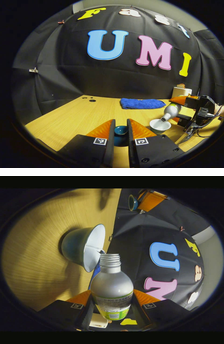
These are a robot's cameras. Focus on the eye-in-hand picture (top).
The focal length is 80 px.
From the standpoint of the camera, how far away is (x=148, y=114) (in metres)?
0.360

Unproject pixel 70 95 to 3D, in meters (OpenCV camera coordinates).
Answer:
(-0.398, 0.115, 0.615)

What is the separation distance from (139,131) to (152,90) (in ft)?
2.069

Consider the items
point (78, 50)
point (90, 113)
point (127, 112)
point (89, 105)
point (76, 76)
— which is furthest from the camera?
point (76, 76)

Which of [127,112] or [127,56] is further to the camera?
[127,56]

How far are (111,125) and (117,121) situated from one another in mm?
209

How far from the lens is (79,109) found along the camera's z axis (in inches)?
14.41

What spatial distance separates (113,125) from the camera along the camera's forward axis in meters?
0.112

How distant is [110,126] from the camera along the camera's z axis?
10.5 cm

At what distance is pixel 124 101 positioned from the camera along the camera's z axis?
1.697 feet

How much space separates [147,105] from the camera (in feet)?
1.499

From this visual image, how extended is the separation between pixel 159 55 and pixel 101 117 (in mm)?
708

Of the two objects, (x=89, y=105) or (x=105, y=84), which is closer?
(x=89, y=105)

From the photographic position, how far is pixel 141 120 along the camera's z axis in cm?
29.1

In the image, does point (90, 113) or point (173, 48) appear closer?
point (90, 113)

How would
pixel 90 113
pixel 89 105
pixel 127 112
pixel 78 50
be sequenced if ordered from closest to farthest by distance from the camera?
pixel 90 113 < pixel 127 112 < pixel 89 105 < pixel 78 50

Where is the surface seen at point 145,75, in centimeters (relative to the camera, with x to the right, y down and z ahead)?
(28.7, -8.5, 58.4)

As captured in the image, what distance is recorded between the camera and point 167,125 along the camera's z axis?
0.155 m

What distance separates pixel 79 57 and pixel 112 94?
457 millimetres

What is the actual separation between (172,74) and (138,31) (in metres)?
0.588

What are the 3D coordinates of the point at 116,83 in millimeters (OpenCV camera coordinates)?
(35, -10, 612)

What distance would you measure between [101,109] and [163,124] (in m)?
0.335

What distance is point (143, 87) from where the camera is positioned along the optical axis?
61.1 centimetres
